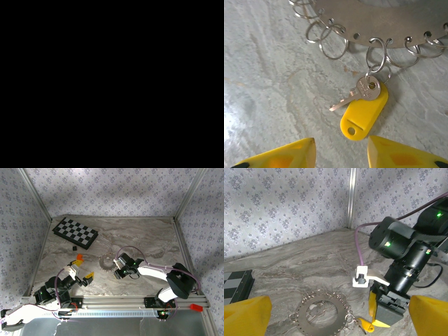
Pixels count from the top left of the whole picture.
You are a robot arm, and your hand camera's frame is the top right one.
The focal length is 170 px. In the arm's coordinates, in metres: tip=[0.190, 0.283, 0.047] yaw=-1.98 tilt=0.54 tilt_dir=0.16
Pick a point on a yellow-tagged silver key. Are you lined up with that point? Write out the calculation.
Yellow-tagged silver key: pixel (363, 107)
Going straight down, the gripper lands at: (353, 130)
Error right in the image ≈ 0.007 m
Error up in the image ≈ 0.018 m
Image right, in the arm's axes = (cos(yaw), sin(yaw)) = (cos(-1.98), sin(-1.98)) = (-0.398, -0.917)
Image up, in the arm's axes = (-sin(yaw), cos(yaw)) = (0.917, -0.398)
Move = error right · image right + error up · image up = 0.007 · (-0.398, -0.917) + 0.018 · (0.917, -0.398) = (0.014, -0.014) m
Goal = tip + move = (0.190, 0.283) + (0.014, -0.014) = (0.204, 0.269) m
Distance to move = √(0.014² + (-0.014)²) = 0.01980 m
Lined up (within 0.02 m)? 0.01980 < 0.02, so yes
